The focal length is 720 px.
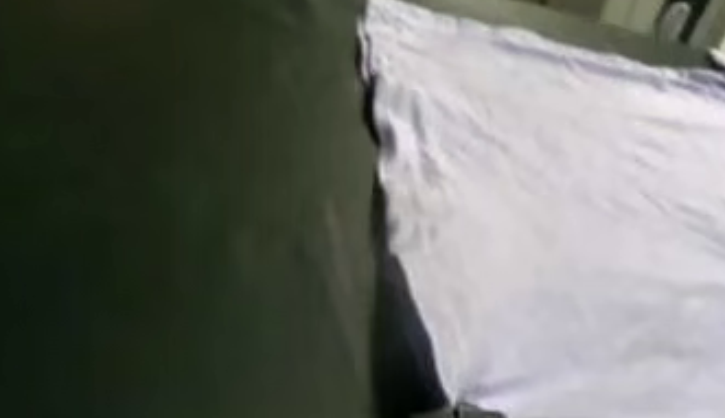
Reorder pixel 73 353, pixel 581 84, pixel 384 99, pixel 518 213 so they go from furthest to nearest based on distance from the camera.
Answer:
1. pixel 581 84
2. pixel 384 99
3. pixel 518 213
4. pixel 73 353

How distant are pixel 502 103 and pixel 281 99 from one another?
14.6 cm

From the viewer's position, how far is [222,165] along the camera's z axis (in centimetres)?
35.4

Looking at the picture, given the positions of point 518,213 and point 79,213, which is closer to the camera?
point 79,213

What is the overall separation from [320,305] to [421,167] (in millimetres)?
121

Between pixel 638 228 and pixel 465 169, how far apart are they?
9.9 cm

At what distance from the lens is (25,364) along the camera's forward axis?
0.784ft

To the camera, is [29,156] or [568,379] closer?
[568,379]

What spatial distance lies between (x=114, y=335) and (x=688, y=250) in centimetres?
28.6

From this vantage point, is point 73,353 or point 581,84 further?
point 581,84

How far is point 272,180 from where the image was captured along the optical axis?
352 mm

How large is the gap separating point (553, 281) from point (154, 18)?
30.0cm

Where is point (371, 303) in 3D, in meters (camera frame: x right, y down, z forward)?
(0.004, 0.039, 0.295)

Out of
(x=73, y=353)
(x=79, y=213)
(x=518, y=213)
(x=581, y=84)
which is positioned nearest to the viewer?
(x=73, y=353)

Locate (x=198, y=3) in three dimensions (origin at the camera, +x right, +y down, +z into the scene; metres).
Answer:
(-0.108, -0.136, 0.500)

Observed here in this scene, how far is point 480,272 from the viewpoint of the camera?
0.319m

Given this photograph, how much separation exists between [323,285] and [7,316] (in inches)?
4.48

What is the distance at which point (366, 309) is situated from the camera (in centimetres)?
29.1

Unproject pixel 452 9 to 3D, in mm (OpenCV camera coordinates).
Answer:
(75, -163, 598)

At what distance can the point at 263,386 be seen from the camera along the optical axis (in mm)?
250

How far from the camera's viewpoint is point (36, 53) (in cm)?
40.4

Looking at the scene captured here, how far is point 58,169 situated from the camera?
327mm

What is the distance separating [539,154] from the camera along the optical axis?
42.2 cm
